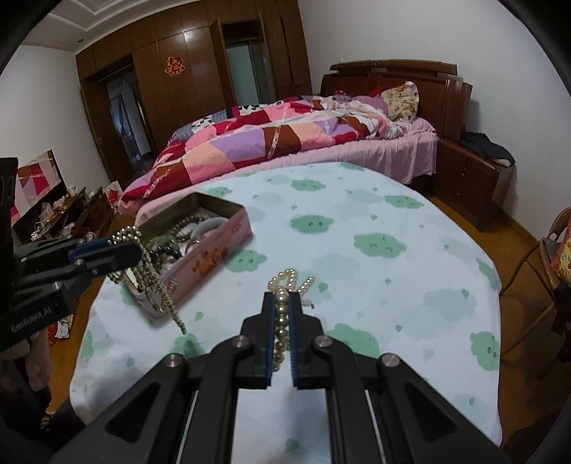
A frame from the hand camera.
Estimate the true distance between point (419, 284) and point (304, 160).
34.7 inches
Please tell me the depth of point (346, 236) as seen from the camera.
11.4 inches
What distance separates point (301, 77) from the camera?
108.2 inches
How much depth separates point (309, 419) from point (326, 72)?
88.3 inches
